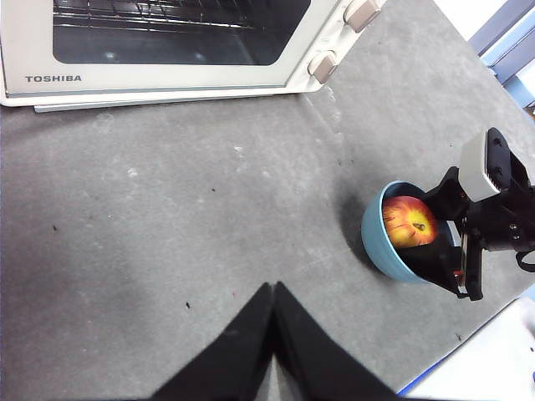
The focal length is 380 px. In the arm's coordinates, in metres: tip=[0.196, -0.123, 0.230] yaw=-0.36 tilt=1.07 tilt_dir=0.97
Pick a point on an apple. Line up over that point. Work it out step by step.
Apple: at (410, 222)
Where the gripper would land: below the picture
Error right in the picture ~ 0.220 m
Error up in the picture ~ 0.177 m
Picture right, in the arm's axes = (cos(yaw), sin(yaw)) = (cos(-0.36), sin(-0.36)) = (0.936, -0.352)
Picture up, in the arm's axes = (-sin(yaw), cos(yaw)) = (0.352, 0.936)
Move = error right * picture right + error up * picture up = 0.220 * (0.936, -0.352) + 0.177 * (0.352, 0.936) = (0.268, 0.088) m
New position = tip + move = (0.196, -0.123) + (0.268, 0.088) = (0.464, -0.035) m
Length of the move = sqrt(0.268**2 + 0.088**2) = 0.282 m
Lined up already (within 0.02 m)? 0.282 >= 0.02, so no
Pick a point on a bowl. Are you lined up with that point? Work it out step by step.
Bowl: at (374, 235)
Where the gripper would land: below the picture
Error right in the picture ~ 0.181 m
Error up in the picture ~ 0.161 m
Picture right, in the arm's axes = (cos(yaw), sin(yaw)) = (cos(-0.36), sin(-0.36)) = (0.936, -0.352)
Picture up, in the arm's axes = (-sin(yaw), cos(yaw)) = (0.352, 0.936)
Move = error right * picture right + error up * picture up = 0.181 * (0.936, -0.352) + 0.161 * (0.352, 0.936) = (0.226, 0.087) m
New position = tip + move = (0.196, -0.123) + (0.226, 0.087) = (0.422, -0.036) m
Length of the move = sqrt(0.226**2 + 0.087**2) = 0.242 m
Lined up (within 0.02 m)? 0.242 >= 0.02, so no
